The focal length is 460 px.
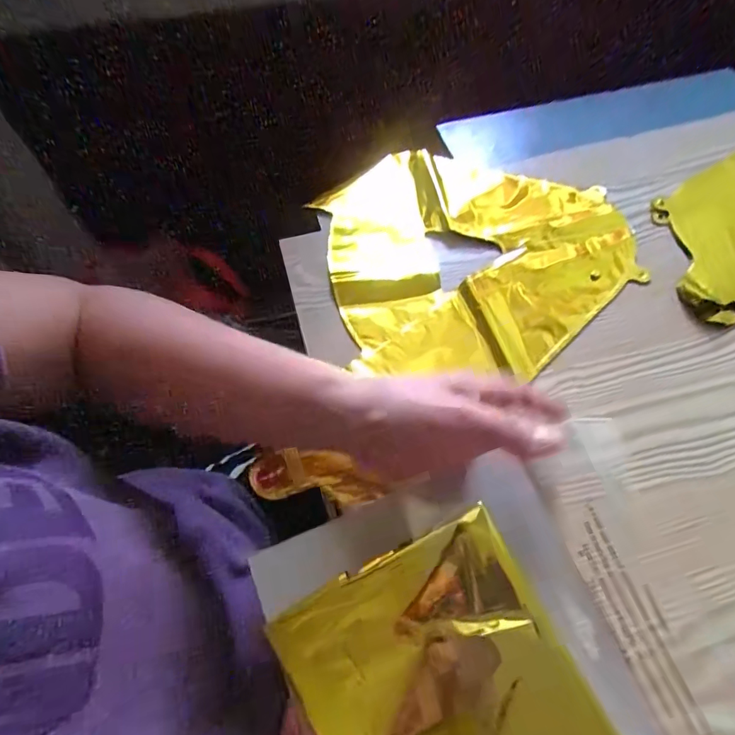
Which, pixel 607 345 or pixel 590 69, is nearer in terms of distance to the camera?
pixel 607 345

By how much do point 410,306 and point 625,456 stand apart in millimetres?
202

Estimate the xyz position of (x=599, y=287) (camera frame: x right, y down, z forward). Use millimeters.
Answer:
(205, -71, 409)

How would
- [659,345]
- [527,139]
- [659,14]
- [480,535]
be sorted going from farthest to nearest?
[527,139]
[659,14]
[659,345]
[480,535]

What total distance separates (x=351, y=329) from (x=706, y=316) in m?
0.304

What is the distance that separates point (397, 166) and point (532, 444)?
14.29 inches

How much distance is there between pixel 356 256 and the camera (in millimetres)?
423

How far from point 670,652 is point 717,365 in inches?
8.76

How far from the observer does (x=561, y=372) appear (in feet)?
1.215

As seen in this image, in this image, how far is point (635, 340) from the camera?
1.256 ft

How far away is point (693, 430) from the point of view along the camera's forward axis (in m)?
0.349

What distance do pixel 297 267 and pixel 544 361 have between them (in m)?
0.227

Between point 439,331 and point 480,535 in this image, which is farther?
point 439,331

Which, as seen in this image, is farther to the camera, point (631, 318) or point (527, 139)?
point (527, 139)

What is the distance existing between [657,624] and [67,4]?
0.407m

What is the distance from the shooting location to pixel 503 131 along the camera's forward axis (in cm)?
60.7

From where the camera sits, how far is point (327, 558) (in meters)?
0.267

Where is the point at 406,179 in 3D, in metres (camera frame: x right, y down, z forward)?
(0.040, -0.195, 0.480)

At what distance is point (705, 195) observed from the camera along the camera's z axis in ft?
1.464

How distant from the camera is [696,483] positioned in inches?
12.98

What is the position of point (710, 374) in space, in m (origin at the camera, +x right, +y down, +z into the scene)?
(0.275, 0.006, 0.371)

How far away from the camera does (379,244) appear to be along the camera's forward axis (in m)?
0.433

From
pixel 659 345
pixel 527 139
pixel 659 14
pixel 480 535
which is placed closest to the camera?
pixel 480 535
